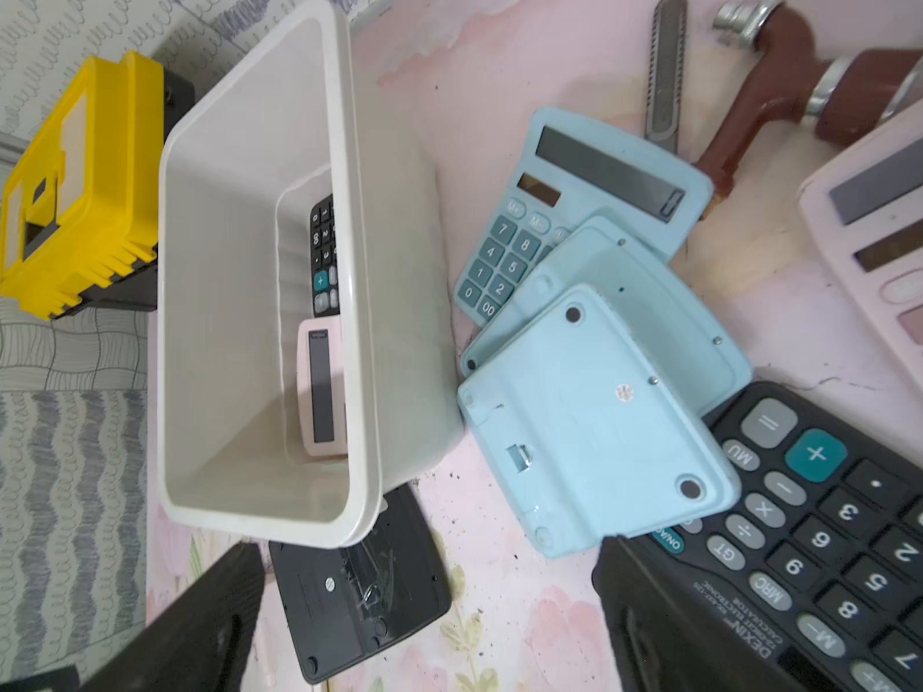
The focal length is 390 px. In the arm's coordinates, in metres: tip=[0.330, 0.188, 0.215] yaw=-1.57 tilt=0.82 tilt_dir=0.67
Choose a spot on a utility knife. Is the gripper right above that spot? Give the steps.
Utility knife: at (666, 73)
Where the gripper would land: (574, 473)
Gap right in the picture ≈ 0.058 m
Gap up in the picture ≈ 0.227 m
Picture right, in the arm's axes = (cos(yaw), sin(yaw)) = (cos(-1.57), sin(-1.57)) = (0.001, -1.000)
Picture up, in the arm's axes = (-sin(yaw), cos(yaw)) = (1.000, 0.001)
Move = gap right × picture right + gap up × picture up = 0.058 × (0.001, -1.000) + 0.227 × (1.000, 0.001) = (0.227, -0.058) m
Target = tip + move = (0.330, 0.188) + (0.227, -0.058) = (0.557, 0.130) m
Distance to move = √(0.227² + (-0.058)²) = 0.234 m
Lined up (within 0.02 m)? 0.234 ≥ 0.02, so no
